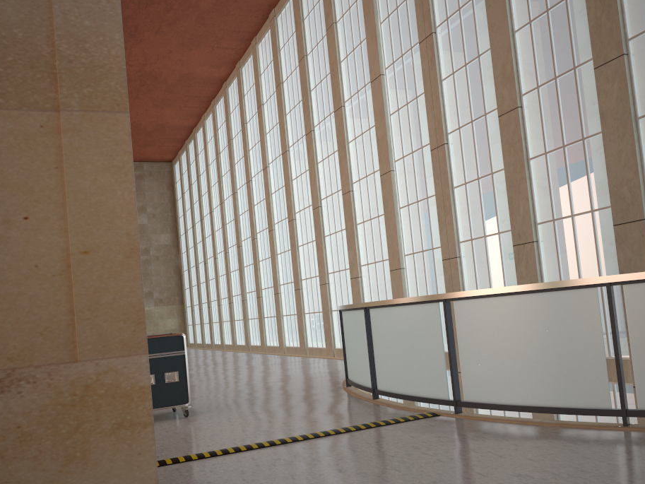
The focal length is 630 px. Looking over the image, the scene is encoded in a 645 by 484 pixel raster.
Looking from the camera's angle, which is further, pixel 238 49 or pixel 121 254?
pixel 238 49

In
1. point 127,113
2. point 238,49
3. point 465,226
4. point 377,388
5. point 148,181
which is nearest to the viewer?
point 127,113

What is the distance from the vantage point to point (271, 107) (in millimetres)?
33956

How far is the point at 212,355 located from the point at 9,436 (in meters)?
28.7

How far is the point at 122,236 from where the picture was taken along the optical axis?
5.27 metres

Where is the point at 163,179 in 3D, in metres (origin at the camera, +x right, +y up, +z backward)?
(-15.07, 5.87, -59.72)

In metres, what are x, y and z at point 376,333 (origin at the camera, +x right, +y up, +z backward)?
(0.95, -1.61, -10.89)

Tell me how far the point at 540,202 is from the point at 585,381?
913 centimetres

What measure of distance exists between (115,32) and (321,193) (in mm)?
22993

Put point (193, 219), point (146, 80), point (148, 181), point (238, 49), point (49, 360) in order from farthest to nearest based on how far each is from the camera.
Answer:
point (148, 181) → point (193, 219) → point (146, 80) → point (238, 49) → point (49, 360)

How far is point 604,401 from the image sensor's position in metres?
7.29

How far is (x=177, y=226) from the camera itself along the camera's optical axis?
59.3 m

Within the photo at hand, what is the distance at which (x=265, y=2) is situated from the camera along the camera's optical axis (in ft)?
105

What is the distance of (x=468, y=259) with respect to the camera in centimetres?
1867

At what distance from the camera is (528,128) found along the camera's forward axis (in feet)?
53.2

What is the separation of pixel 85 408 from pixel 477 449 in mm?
4134

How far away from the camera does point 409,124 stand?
70.0 feet

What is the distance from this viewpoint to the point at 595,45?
14.0m

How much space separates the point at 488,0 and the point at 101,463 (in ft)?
52.8

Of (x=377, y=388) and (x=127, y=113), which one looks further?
(x=377, y=388)

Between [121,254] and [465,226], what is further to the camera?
[465,226]

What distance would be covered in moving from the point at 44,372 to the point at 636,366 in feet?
20.3

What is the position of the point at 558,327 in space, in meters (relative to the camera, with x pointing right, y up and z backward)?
(2.92, -1.06, -7.69)
